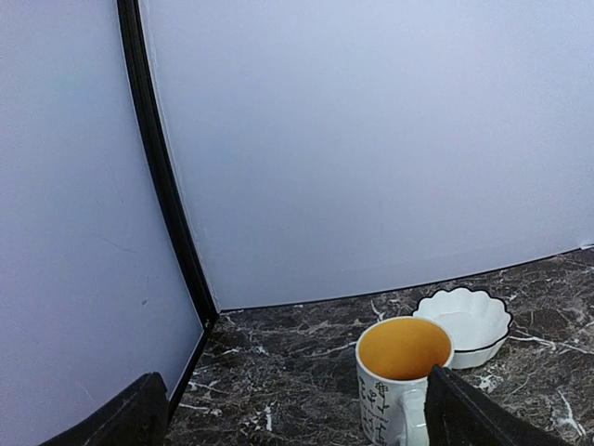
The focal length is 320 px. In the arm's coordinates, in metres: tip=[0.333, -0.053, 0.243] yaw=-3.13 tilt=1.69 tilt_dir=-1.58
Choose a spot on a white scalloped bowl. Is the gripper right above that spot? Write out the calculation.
White scalloped bowl: pixel (477, 320)
Going straight down, the gripper lands: below the picture
Offset right in the picture ≈ 0.228 m
Offset up in the picture ≈ 0.255 m
Picture right, in the arm's axes = (cos(yaw), sin(yaw)) = (cos(-3.13), sin(-3.13)) = (-1.000, -0.012)
Picture up, in the arm's axes = (-sin(yaw), cos(yaw)) = (0.012, -1.000)
Move = offset right * picture right + offset up * picture up = 0.228 * (-1.000, -0.012) + 0.255 * (0.012, -1.000) = (-0.225, -0.258) m
Target = tip + move = (0.333, -0.053) + (-0.225, -0.258) = (0.108, -0.311) m
Distance to move = sqrt((-0.225)^2 + (-0.258)^2) = 0.342 m
Lined up (within 0.02 m)? 0.342 >= 0.02, so no
